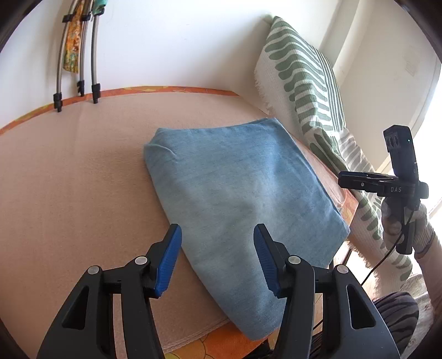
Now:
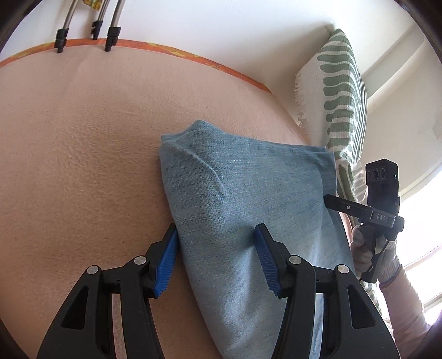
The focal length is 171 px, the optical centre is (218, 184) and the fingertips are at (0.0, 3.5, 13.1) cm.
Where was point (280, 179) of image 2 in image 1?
[227, 150]
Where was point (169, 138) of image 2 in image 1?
[146, 146]
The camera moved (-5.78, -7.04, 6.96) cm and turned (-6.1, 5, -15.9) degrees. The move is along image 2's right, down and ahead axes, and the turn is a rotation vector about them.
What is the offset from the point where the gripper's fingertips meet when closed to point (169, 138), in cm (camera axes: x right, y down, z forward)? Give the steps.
Match in image 1: (146, 146)
Lens distortion: too large to triangulate
Estimated depth ≈ 14.5 cm
Right of the camera ≈ -4.4 cm
Down from the camera ≈ -4.2 cm
Offset = (right, down, depth) - fingertips = (-4.4, -4.2, 14.5) - (0.0, 3.5, 13.1) = (-4.4, -7.7, 1.4) cm
Between the fingers? no
